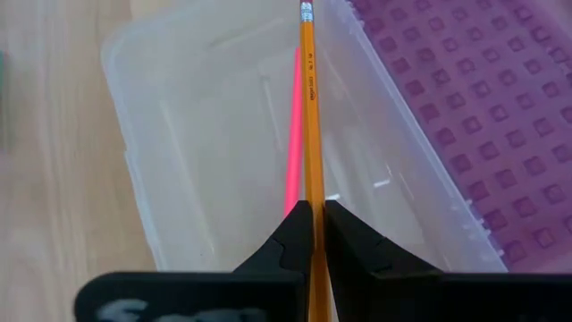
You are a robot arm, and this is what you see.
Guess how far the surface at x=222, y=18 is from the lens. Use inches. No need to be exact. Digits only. 8
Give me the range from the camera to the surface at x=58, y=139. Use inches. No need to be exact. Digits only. 7
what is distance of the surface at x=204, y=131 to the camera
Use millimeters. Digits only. 180
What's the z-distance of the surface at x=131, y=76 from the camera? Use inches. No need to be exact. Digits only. 8
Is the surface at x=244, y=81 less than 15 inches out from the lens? yes
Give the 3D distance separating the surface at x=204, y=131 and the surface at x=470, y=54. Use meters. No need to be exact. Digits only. 0.17
